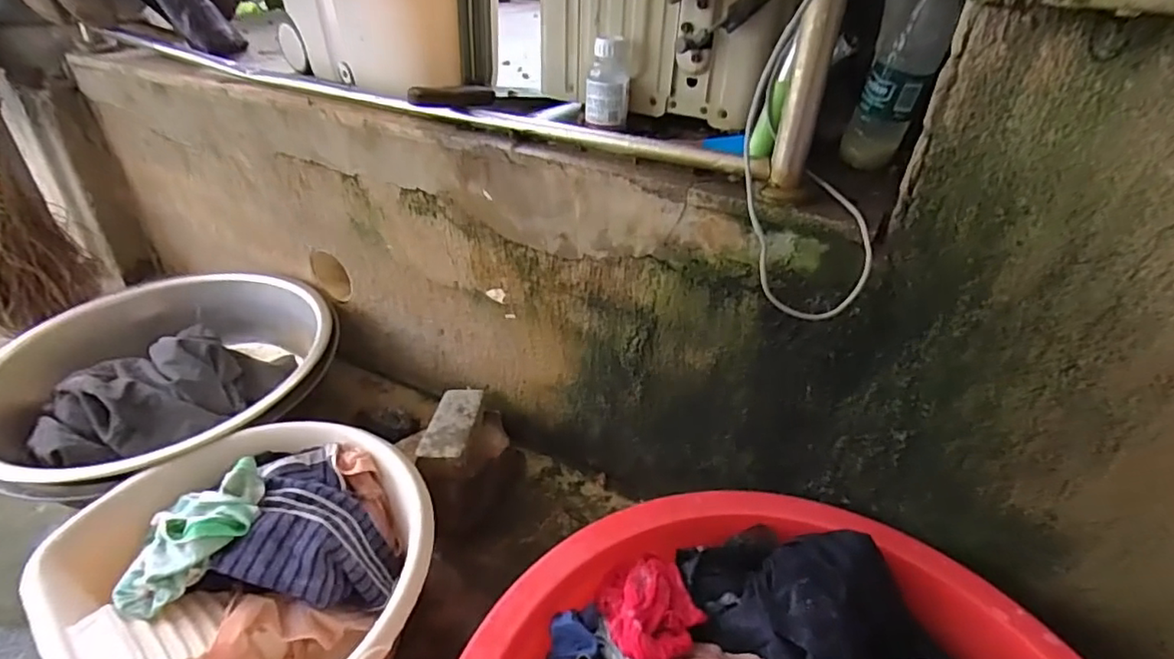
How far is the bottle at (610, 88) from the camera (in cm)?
79.1
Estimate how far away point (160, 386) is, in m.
0.940
